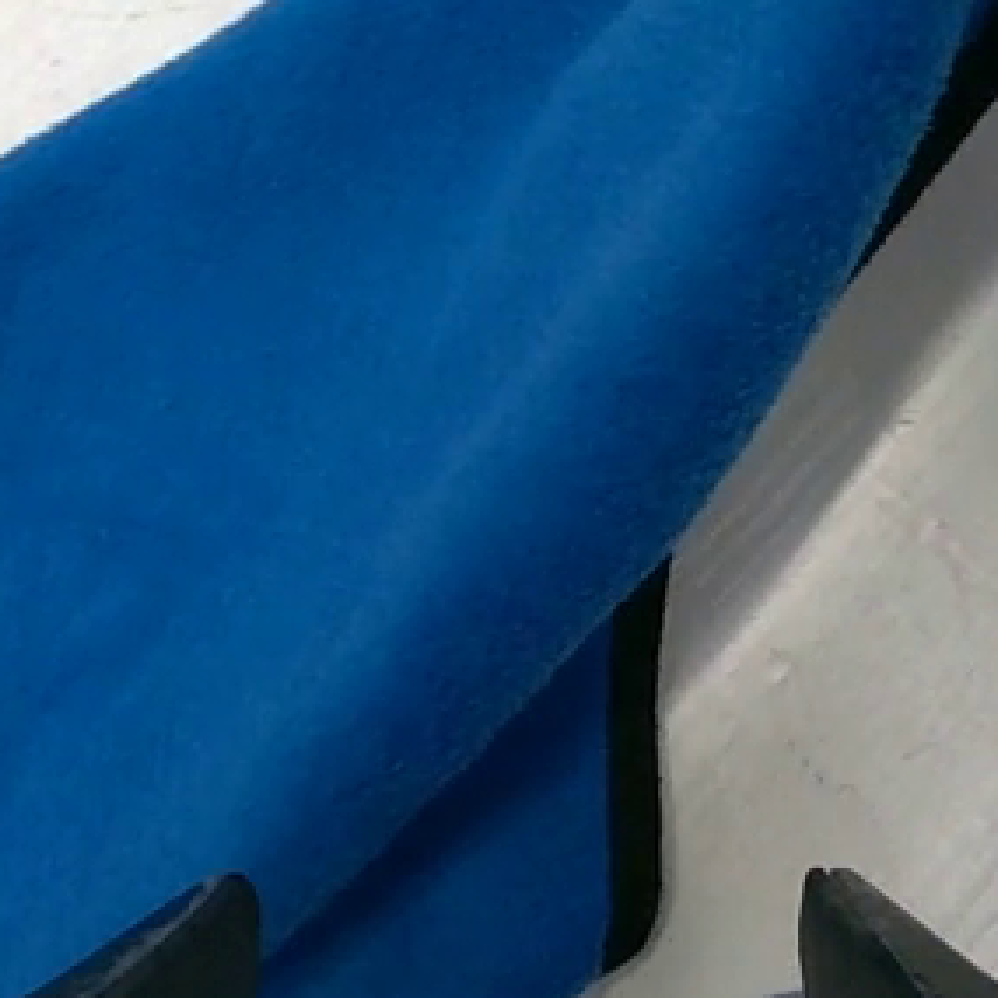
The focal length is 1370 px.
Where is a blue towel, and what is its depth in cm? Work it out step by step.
Location: (190, 509)
Opposite edges: (103, 103), (607, 961)
Size in the image = sqrt((607 - 103)**2 + (961 - 103)**2) = 995 px
Real size ~ 15.6 cm
Depth = focal length * real size / size in the image = 1370 * 15.6 / 995 = 21.5 cm
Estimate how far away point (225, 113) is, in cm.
21.2
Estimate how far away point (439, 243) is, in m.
0.21
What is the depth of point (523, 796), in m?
0.20
